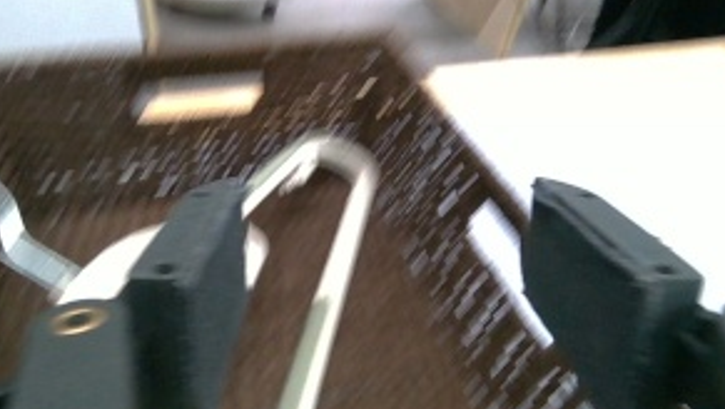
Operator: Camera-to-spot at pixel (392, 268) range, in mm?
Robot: 363
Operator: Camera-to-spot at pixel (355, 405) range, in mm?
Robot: 294
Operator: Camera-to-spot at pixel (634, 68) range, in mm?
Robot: 675
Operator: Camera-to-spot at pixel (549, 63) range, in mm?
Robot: 662
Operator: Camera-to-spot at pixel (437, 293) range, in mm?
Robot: 339
